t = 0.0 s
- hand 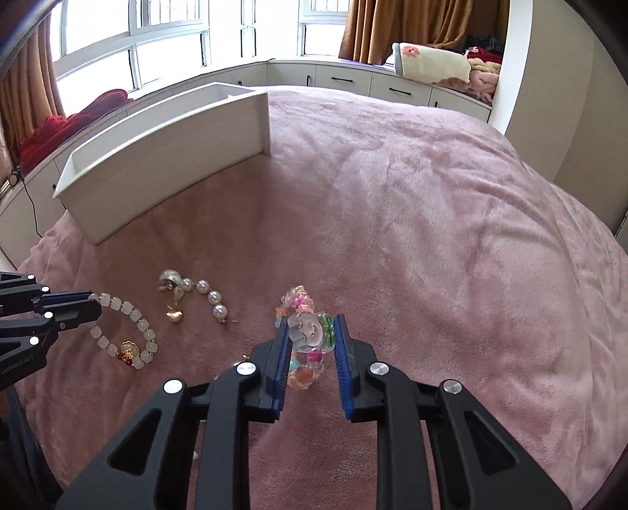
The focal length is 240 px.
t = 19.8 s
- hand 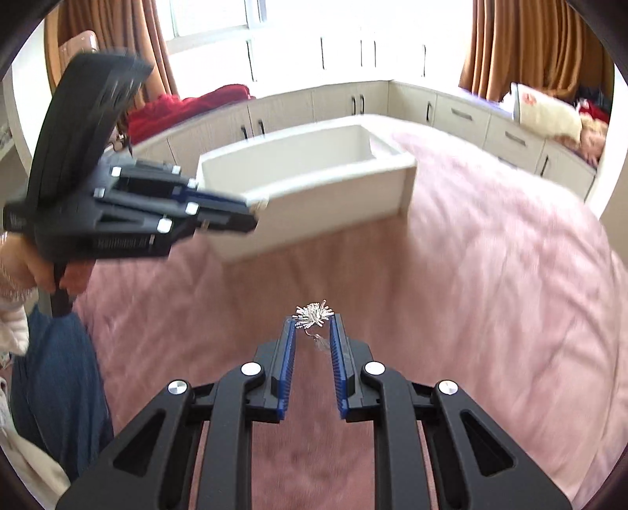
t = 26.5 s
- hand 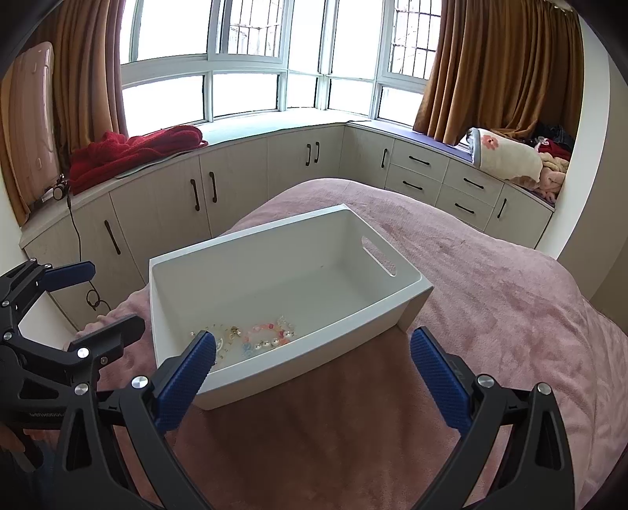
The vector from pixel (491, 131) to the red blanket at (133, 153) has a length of 1.943 m.
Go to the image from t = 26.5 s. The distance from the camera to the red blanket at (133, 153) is 0.571 m.
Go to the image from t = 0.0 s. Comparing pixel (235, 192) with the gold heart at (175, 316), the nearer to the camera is the gold heart at (175, 316).
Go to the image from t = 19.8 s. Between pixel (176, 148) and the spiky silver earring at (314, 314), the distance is 0.901 m.
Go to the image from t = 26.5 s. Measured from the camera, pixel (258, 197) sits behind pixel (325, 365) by 0.829 m.
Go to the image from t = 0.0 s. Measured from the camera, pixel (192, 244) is 0.220 m away.
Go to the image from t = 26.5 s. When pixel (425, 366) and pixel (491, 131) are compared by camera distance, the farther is pixel (491, 131).
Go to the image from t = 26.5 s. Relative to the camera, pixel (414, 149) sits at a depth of 1.240 m.
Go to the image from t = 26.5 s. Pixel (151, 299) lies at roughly 0.209 m from the camera.
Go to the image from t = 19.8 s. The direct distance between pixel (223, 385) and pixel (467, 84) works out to 2.078 m.
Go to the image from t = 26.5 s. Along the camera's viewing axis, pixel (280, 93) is 1.581 m out.
